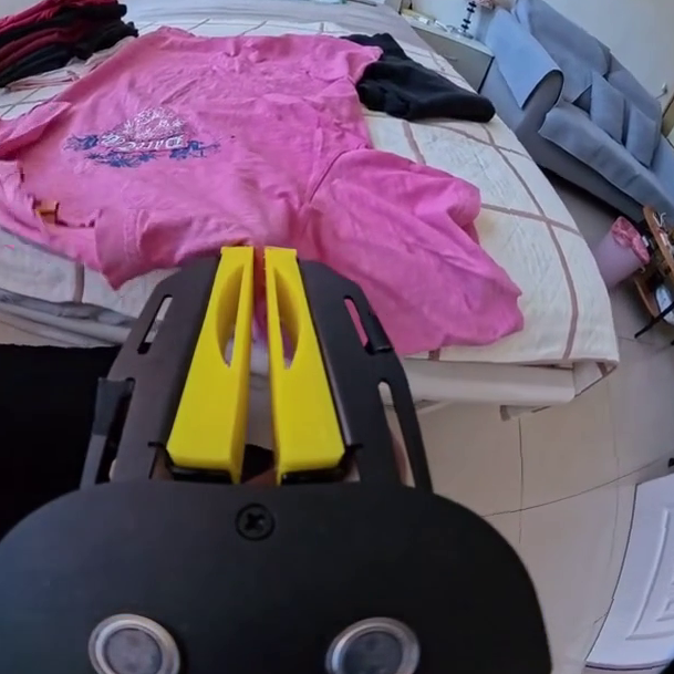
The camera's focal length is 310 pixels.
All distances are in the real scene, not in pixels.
Q: how far between the spot at (89, 278) and the spot at (376, 59)
A: approx. 688 mm
Q: distance camera the spot at (31, 300)
A: approx. 251 mm
Q: Find the depth of the spot at (429, 290).
A: approx. 277 mm
Q: Need the closer of the spot at (438, 41) and the spot at (24, 359) to the camera.
A: the spot at (24, 359)
Q: what depth is the spot at (291, 101) at
A: approx. 334 mm
